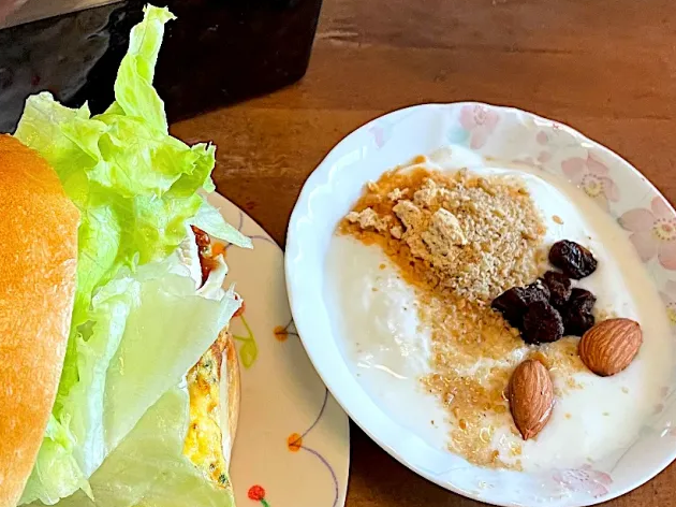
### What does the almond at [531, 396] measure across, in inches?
0.5 inches

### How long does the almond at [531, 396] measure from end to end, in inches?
0.8 inches

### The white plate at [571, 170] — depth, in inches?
17.3 inches

